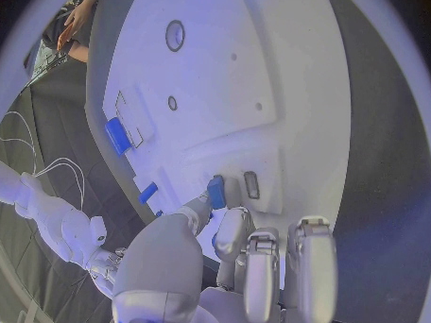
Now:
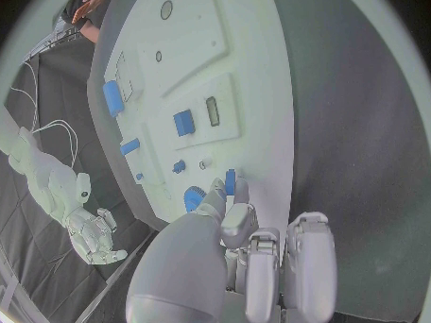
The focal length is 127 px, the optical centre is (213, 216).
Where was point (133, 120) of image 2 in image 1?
[146, 161]
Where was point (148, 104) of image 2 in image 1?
[164, 151]
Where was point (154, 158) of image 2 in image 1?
[176, 202]
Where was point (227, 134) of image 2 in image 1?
[268, 209]
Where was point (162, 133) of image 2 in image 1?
[184, 184]
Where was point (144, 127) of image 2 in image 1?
[161, 174]
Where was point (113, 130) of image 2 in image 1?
[123, 162]
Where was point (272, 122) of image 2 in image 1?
[318, 205]
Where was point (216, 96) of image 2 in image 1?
[259, 172]
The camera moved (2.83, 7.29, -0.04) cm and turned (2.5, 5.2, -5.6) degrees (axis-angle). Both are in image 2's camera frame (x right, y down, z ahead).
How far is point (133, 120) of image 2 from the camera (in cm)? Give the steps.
Same point in image 1: (146, 161)
Lens distortion: too large to triangulate
Depth ≈ 20.7 cm
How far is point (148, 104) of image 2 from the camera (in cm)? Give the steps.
Same point in image 1: (164, 151)
Lens distortion: too large to triangulate
Depth ≈ 16.2 cm
